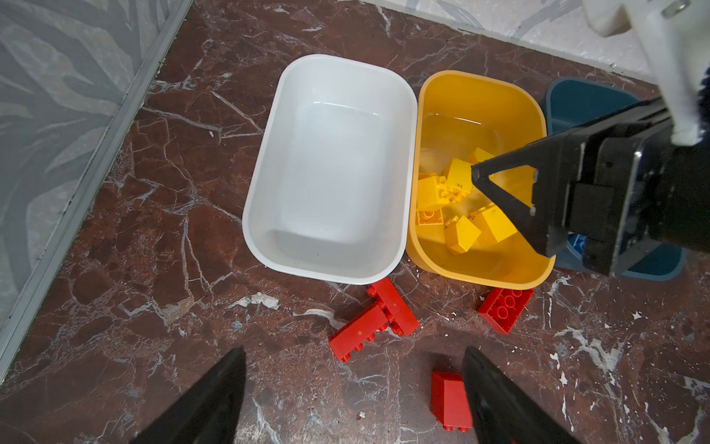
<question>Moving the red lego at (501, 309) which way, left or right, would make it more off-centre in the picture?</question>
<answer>right</answer>
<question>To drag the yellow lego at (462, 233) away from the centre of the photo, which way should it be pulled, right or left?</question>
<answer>right</answer>
